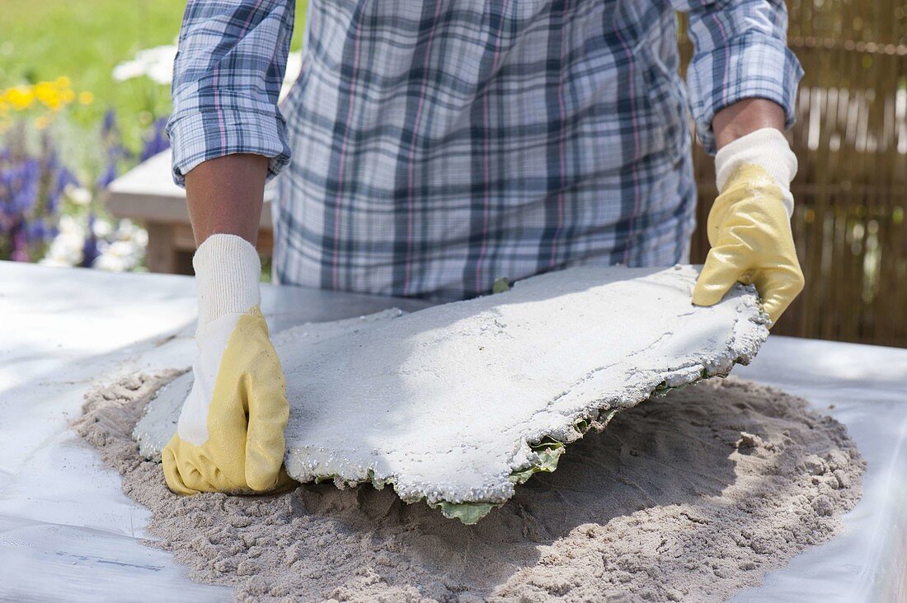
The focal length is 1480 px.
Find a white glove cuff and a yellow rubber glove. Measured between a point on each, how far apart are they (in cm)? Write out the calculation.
White glove cuff: pixel (226, 277), depth ≈ 119.6 cm
Yellow rubber glove: pixel (229, 384), depth ≈ 113.4 cm
Difference in the image plane ≈ 8.4 cm
Depth difference = 119.6 − 113.4 = 6.2 cm
Total distance = √(difference in the image plane² + depth difference²) = √(8.4² + 6.2²) = 10.4 cm
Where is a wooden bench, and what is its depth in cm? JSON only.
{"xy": [169, 215], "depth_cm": 219.6}
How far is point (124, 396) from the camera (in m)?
1.328
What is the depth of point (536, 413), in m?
1.098
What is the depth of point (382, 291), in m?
1.544
